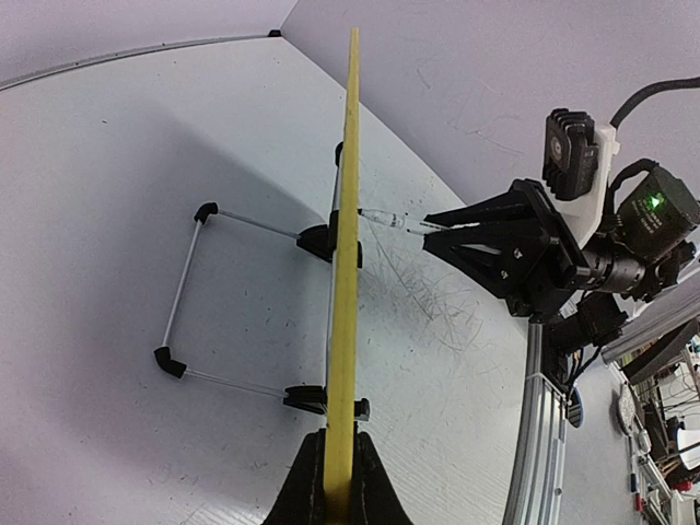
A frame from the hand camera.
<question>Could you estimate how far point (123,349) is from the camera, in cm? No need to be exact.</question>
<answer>22 cm</answer>
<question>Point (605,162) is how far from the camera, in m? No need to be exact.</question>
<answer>0.18 m</answer>
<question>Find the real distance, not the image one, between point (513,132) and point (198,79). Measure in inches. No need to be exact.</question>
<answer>21 in</answer>
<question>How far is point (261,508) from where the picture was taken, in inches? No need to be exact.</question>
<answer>9 in</answer>
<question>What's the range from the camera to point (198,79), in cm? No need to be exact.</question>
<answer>43 cm</answer>
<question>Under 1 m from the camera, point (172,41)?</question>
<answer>yes</answer>
